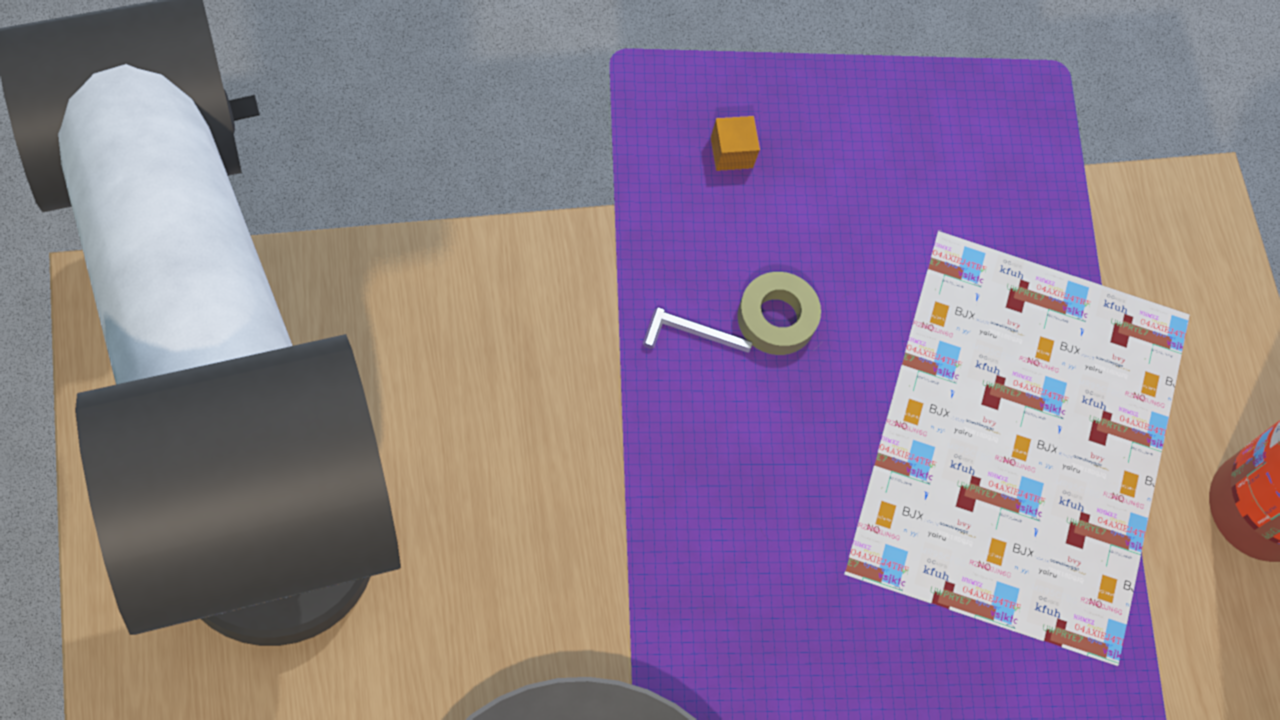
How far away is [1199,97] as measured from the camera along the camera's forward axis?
88.33 inches

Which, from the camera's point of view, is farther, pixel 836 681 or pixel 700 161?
pixel 700 161

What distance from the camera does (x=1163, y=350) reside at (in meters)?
1.385

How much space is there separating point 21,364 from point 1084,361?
1172mm

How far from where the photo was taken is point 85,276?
1.309 meters

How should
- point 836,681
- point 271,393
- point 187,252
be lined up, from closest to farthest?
1. point 271,393
2. point 187,252
3. point 836,681

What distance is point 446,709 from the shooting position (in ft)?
4.001

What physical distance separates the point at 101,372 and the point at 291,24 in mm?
949

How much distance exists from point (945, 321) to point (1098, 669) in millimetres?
288

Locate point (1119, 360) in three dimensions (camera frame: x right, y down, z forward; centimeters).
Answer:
(37.5, 0.0, 137.8)

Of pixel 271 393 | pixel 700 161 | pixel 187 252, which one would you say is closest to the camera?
pixel 271 393

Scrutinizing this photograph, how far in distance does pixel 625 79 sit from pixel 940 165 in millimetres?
264

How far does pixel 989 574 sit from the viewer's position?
130.0 centimetres

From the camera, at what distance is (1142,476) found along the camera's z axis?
4.406ft

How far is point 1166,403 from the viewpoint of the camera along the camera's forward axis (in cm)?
136.8

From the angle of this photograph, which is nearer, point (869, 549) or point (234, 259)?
point (234, 259)

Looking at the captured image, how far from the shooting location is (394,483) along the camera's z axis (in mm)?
1276

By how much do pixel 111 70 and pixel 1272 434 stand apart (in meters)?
0.821

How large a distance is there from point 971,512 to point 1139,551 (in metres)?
0.130

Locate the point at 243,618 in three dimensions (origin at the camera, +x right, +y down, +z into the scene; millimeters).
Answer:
(-269, 175, 1192)

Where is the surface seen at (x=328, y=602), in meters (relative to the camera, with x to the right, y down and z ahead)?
(-0.213, 0.166, 1.203)

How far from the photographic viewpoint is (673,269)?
1364 mm
